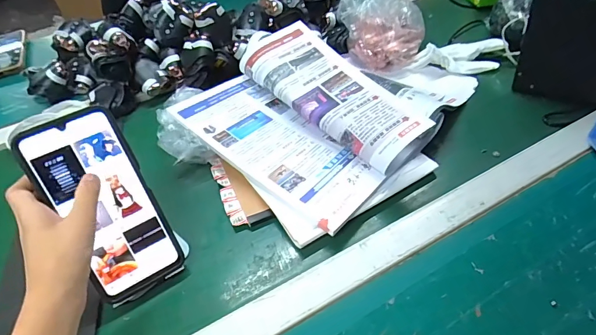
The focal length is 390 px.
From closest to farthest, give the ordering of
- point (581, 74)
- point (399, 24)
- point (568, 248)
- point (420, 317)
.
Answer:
1. point (420, 317)
2. point (568, 248)
3. point (581, 74)
4. point (399, 24)

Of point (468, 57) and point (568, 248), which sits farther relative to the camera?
point (468, 57)

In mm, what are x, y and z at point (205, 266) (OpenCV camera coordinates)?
(-96, 102, 407)

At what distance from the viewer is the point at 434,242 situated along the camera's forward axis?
0.397 meters

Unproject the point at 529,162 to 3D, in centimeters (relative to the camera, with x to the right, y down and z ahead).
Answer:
(26.8, -0.6, 45.4)

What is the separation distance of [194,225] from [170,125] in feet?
0.499

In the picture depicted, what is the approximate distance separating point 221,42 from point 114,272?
38.5cm

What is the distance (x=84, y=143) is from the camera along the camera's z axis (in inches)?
13.63

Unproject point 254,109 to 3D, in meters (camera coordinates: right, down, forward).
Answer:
(-0.060, -0.081, 0.540)

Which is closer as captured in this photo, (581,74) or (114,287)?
(114,287)

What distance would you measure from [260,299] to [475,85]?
0.434 meters

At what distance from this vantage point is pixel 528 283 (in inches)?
14.04

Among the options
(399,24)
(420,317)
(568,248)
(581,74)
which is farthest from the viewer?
(399,24)

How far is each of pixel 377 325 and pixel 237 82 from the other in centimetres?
39.0

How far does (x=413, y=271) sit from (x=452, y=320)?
0.053 m

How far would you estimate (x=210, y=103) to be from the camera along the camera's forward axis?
0.540 m

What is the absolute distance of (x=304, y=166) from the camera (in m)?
0.465

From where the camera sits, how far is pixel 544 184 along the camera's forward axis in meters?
0.428

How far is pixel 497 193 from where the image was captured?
16.99 inches

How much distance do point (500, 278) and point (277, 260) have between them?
21.3 cm

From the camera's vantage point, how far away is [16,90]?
64.7cm

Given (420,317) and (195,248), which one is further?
(195,248)

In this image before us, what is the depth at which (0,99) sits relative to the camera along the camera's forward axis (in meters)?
0.631
